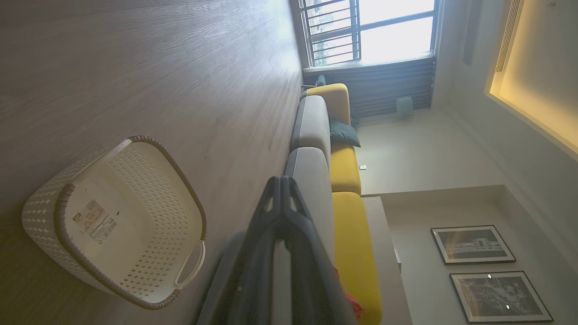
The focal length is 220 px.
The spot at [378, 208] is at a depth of 232 cm.
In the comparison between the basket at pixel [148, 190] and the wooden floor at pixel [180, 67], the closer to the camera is the basket.
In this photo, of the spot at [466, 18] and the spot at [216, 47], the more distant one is the spot at [466, 18].
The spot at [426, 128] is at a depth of 320 cm.
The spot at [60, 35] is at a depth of 41 cm.
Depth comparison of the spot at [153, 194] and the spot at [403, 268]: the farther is the spot at [403, 268].
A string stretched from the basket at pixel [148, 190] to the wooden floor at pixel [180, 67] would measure 46 cm.
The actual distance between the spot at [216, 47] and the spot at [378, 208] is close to 213 cm.
